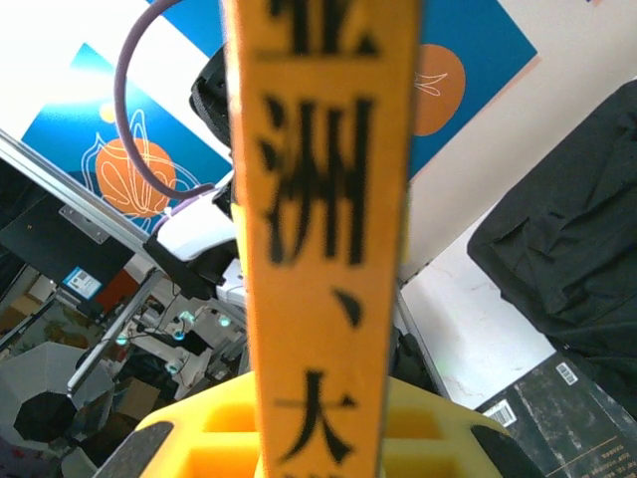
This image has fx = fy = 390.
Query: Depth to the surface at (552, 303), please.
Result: I'd estimate 383 mm.
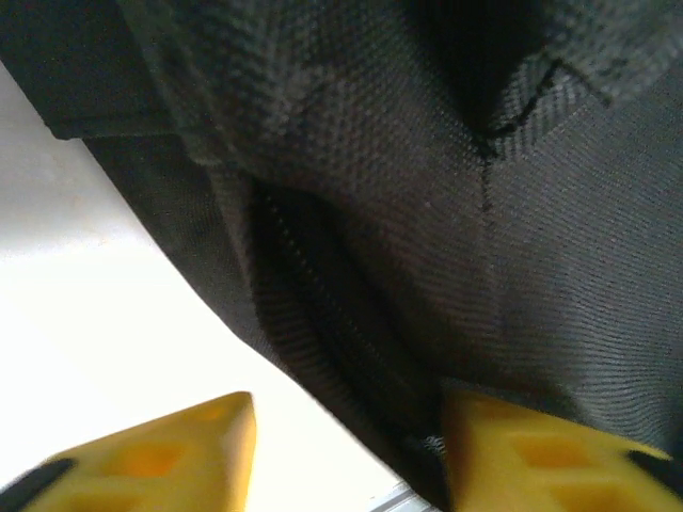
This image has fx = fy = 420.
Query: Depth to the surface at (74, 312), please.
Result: I'd estimate 132 mm.
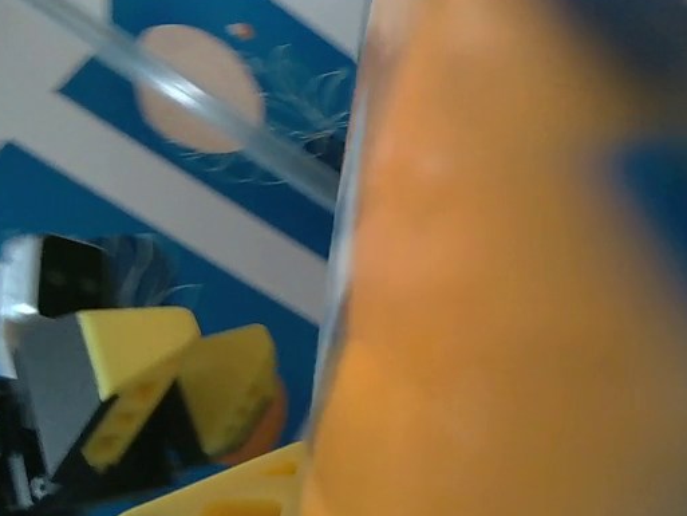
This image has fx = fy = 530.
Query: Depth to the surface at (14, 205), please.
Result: I'd estimate 761 mm.
